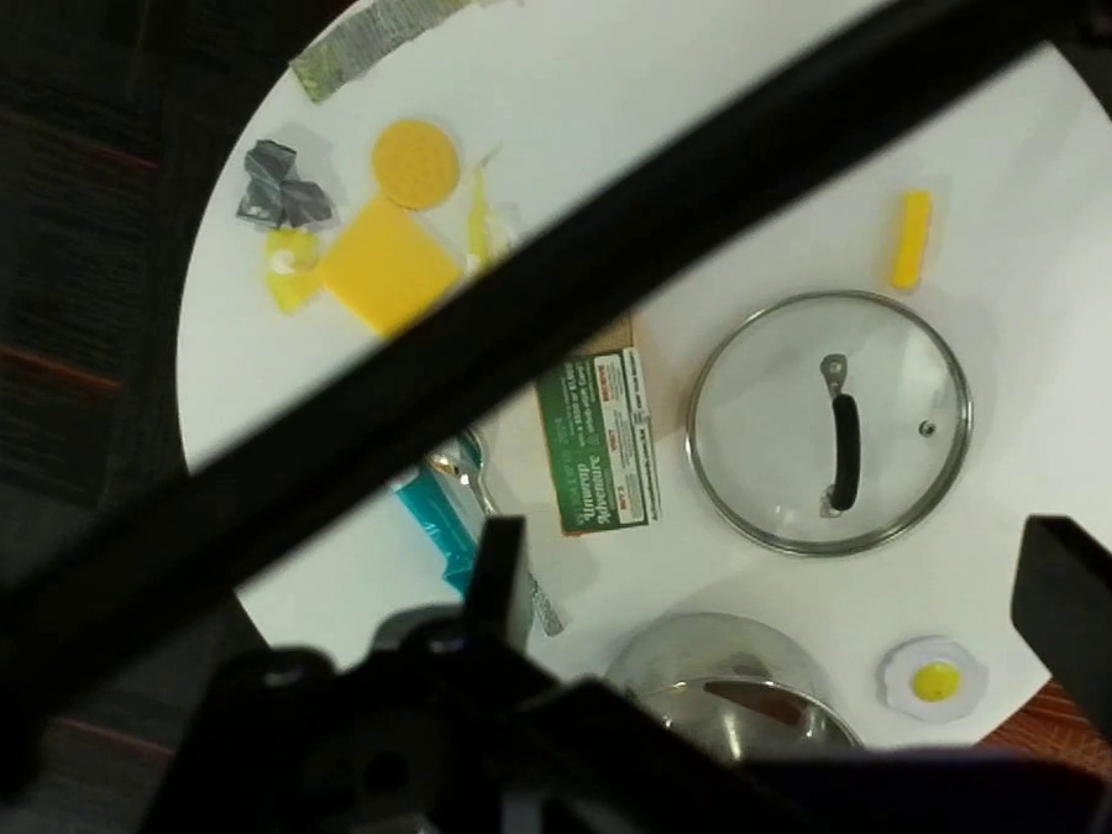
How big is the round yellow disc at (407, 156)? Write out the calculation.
Real span: about 4.8 cm
Endpoints: (383, 132), (447, 196)
Span in the image = sqrt((447 - 383)^2 + (196 - 132)^2) = 91 px
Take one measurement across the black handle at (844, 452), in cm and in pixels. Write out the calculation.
Real span: about 6.5 cm
Endpoints: (843, 509), (847, 394)
Span in the image = sqrt((847 - 843)^2 + (509 - 394)^2) = 115 px
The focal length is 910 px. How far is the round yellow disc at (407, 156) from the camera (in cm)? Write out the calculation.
Distance from the camera = focal length * real span / span in the image = 910 * 4.8 / 91 = 48.0 cm
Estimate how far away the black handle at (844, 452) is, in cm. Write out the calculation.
Distance from the camera = focal length * real span / span in the image = 910 * 6.5 / 115 = 51.4 cm
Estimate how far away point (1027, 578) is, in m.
0.157
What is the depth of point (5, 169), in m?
1.218
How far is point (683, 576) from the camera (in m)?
0.589
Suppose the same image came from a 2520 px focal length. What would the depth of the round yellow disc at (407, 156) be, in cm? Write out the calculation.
Distance from the camera = focal length * real span / span in the image = 2520 * 4.8 / 91 = 132.9 cm
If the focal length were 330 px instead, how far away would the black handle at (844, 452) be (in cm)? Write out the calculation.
Distance from the camera = focal length * real span / span in the image = 330 * 6.5 / 115 = 18.7 cm
